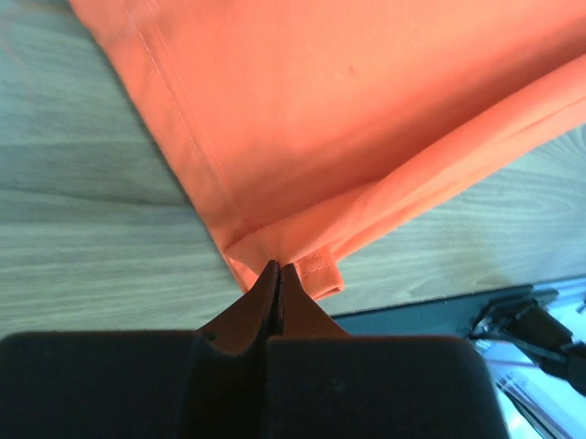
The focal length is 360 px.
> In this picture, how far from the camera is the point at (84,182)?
0.136 meters
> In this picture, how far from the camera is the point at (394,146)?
0.195 meters
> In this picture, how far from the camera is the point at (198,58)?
0.127 meters
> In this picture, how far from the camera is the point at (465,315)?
0.423 meters
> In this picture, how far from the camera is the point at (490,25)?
0.176 meters
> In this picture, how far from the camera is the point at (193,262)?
0.184 meters
